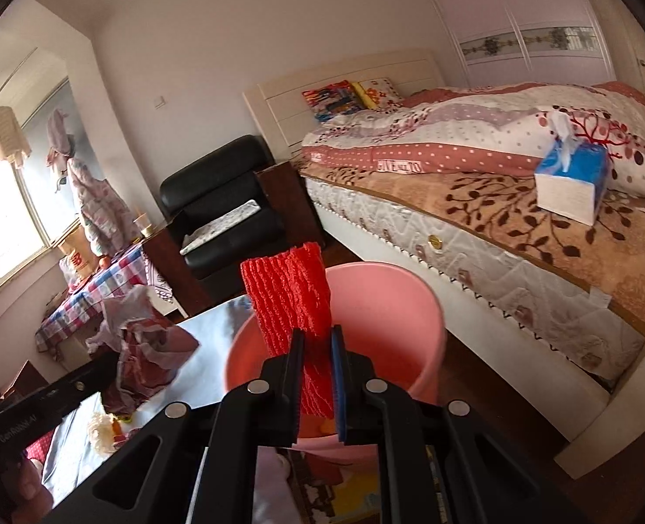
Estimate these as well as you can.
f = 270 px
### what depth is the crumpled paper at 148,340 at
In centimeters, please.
I'd estimate 12.2 cm.

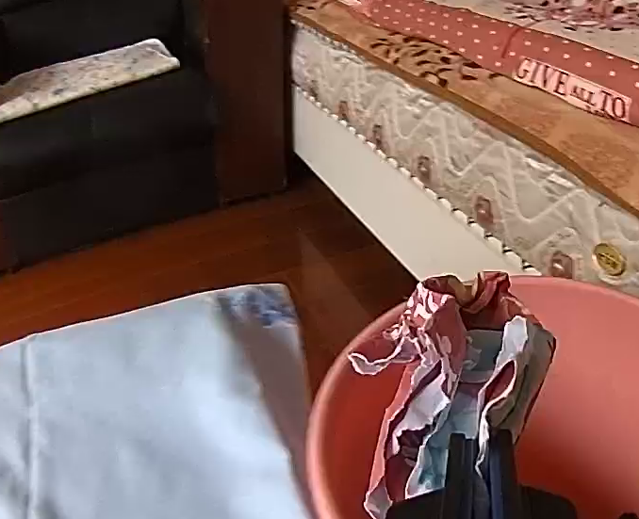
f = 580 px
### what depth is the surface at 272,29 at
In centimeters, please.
I'd estimate 126.2 cm.

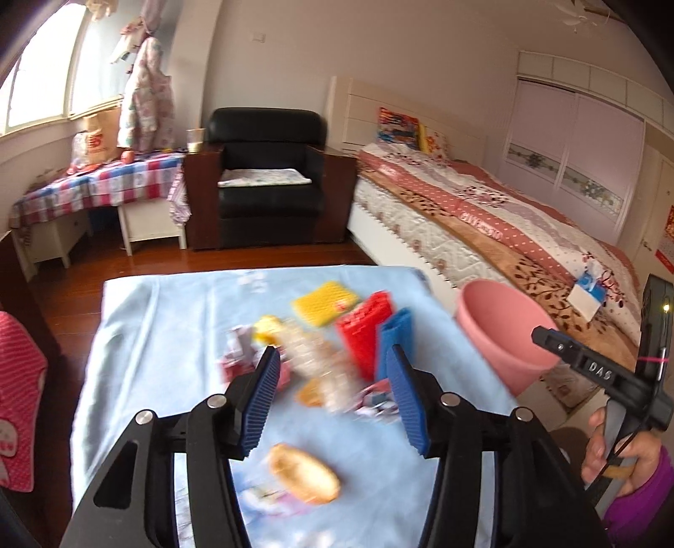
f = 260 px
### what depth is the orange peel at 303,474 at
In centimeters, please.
I'd estimate 17.5 cm.

